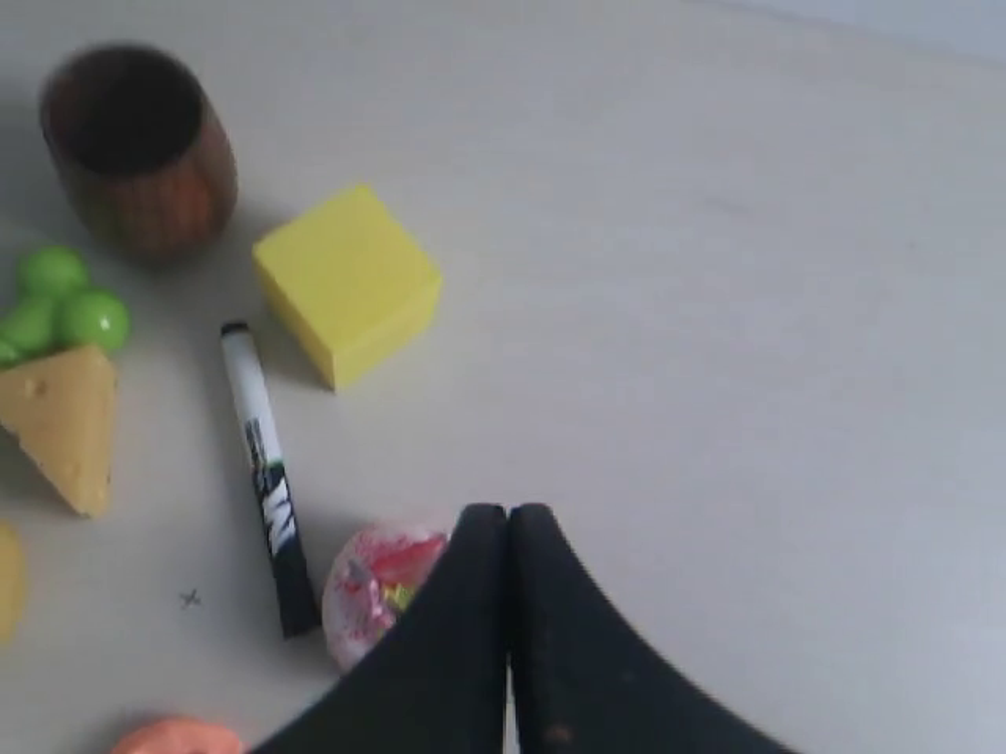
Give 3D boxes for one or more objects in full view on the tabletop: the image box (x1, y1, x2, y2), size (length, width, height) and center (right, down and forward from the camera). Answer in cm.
1. yellow object: [255, 185, 442, 390]; [6.6, 6.4, 5.8]; [-7.1, -3.8, 36.1] cm
2. brown cup: [39, 44, 237, 265]; [7.8, 6.7, 7.6]; [-16.0, -9.7, 35.2] cm

